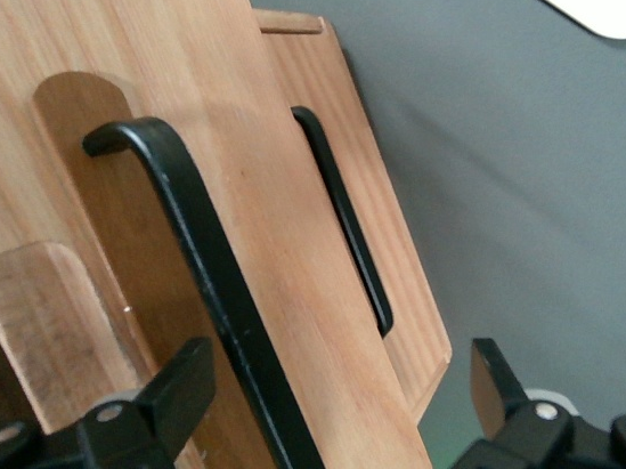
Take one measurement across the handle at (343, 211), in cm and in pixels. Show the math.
Real size ≈ 16.1 cm
Endpoints: (302, 106), (390, 329)
Size in pixels = √((390 - 302)² + (329 - 106)²) = 240 px
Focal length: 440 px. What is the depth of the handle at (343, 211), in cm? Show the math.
Depth = focal length × real size / size in pixels = 440 × 16.1 / 240 = 29.5 cm
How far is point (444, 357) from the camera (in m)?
0.411
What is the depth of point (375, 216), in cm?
36.7
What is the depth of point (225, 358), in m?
0.152
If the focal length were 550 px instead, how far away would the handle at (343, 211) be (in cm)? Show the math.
Depth = focal length × real size / size in pixels = 550 × 16.1 / 240 = 36.9 cm
